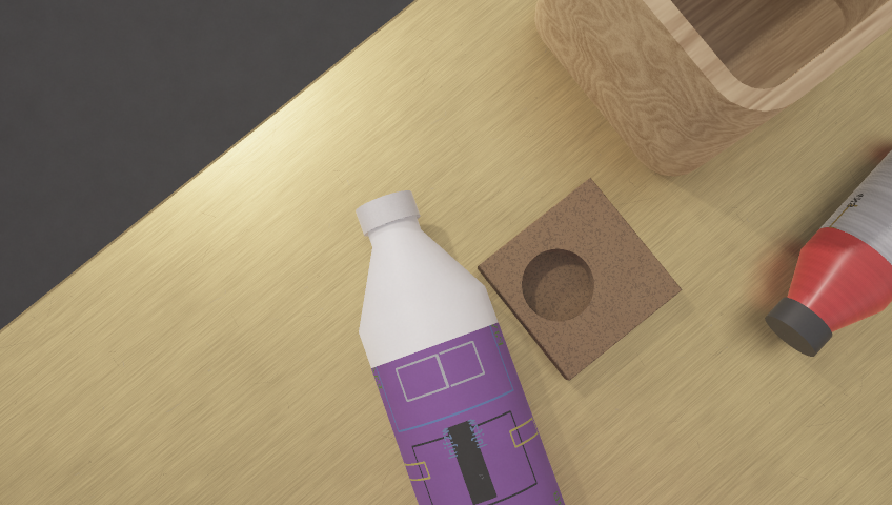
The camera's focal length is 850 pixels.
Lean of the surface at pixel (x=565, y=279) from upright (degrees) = 90 degrees
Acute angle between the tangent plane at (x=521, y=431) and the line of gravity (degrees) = 42 degrees
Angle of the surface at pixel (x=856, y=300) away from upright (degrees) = 59 degrees
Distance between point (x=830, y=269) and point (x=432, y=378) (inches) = 8.0 in
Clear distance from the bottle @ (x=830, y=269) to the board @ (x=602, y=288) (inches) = 1.7 in
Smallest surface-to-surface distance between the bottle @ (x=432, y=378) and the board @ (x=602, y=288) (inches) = 0.3 in
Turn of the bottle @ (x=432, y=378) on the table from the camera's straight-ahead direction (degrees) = 19 degrees
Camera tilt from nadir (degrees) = 6 degrees
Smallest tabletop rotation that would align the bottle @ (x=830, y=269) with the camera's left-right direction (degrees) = 46 degrees
